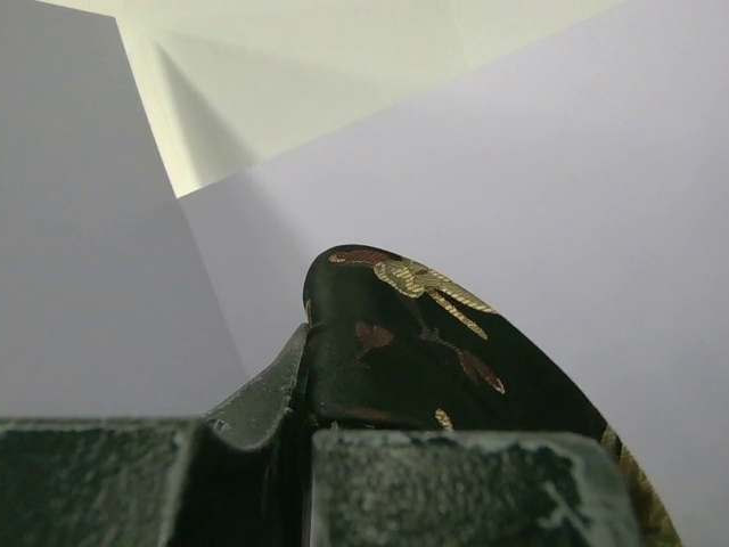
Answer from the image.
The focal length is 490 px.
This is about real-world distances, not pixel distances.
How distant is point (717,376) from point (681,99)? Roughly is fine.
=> I get 33 cm.
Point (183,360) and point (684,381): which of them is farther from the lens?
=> Point (183,360) is the farther one.
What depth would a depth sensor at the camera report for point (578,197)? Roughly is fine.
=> The depth is 64 cm.
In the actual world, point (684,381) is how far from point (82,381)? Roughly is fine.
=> About 77 cm, straight-line.
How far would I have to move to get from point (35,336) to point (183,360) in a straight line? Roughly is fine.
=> ~23 cm
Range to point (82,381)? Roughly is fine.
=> Looks like 63 cm.
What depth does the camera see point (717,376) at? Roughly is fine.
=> Looks like 61 cm.
